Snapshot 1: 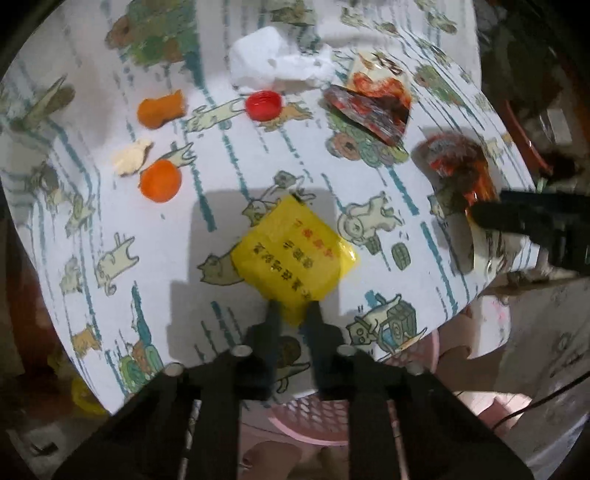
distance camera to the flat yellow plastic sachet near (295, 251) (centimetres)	13
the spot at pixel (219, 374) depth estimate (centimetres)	7
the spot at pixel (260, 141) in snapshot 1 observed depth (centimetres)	15
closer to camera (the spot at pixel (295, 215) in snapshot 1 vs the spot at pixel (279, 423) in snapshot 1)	spot at pixel (295, 215) in snapshot 1
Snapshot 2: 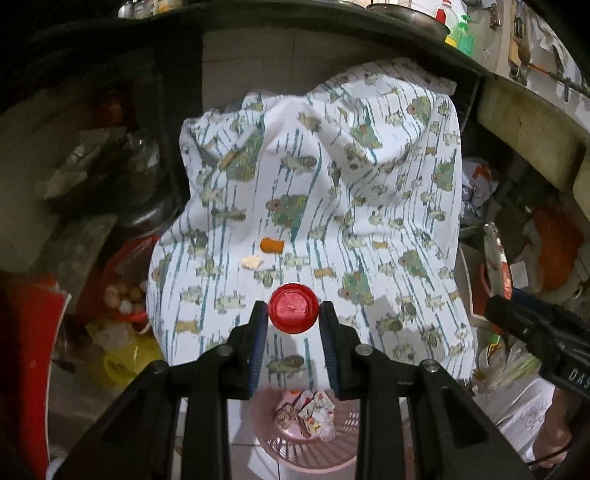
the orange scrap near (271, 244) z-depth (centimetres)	41
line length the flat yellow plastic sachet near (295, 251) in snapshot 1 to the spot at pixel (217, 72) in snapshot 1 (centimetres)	18
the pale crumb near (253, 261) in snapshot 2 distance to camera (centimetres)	40
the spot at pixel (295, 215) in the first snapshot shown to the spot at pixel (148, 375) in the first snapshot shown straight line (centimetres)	15
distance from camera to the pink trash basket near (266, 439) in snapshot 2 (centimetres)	40
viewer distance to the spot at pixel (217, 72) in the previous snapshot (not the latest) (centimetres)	15
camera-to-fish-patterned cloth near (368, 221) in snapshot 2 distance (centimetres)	46
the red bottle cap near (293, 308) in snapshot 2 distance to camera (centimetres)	12
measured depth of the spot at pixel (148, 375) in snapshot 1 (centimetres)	12
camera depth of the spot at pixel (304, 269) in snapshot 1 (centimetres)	13
